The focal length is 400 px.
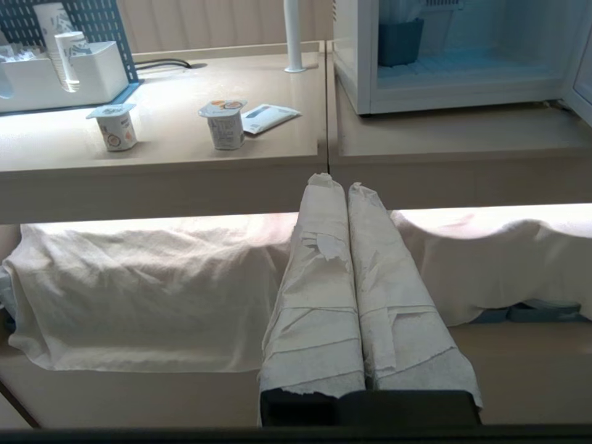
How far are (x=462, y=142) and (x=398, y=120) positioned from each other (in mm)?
122

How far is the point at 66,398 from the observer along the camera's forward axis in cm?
101.2

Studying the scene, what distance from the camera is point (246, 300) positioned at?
0.884 meters

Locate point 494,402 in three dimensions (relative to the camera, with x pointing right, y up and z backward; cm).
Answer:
(48.4, -44.1, -95.4)

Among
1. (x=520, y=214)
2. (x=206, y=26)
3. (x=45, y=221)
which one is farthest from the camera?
(x=206, y=26)

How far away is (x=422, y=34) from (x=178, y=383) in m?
0.930

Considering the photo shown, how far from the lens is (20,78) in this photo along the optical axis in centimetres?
84.1

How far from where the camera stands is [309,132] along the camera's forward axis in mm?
658

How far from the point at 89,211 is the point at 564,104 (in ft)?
2.674

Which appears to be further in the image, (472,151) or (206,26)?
(206,26)

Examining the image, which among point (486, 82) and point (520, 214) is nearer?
point (486, 82)

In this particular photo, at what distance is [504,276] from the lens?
832 millimetres

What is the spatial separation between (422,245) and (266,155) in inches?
16.53

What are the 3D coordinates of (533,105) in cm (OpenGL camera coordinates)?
(41.5, 20.4, -68.6)

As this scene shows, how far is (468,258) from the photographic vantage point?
81.8cm

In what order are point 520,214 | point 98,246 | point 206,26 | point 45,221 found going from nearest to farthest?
point 45,221
point 520,214
point 98,246
point 206,26

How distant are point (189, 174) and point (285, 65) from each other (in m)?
0.551

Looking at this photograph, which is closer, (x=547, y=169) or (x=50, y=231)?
(x=547, y=169)

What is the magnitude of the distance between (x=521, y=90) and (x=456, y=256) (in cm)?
33.5

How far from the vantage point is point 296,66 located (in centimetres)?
97.8

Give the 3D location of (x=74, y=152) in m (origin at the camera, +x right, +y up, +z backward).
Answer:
(-0.362, 0.114, -0.671)

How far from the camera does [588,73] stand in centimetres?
58.9

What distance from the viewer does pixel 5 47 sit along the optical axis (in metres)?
0.834
